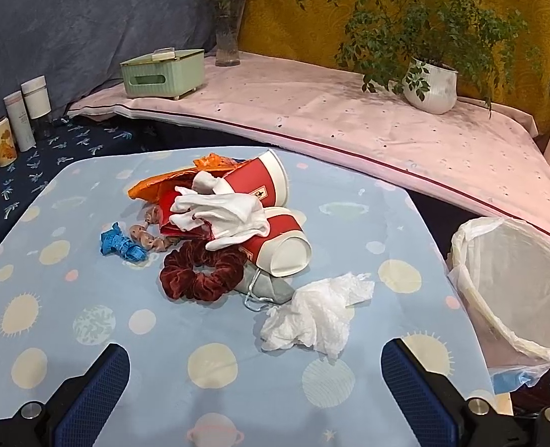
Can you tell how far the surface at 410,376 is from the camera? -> 8.4 centimetres.
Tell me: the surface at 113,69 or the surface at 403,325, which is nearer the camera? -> The surface at 403,325.
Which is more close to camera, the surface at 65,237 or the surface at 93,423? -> The surface at 93,423.
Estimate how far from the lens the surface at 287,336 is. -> 25.8 centimetres.
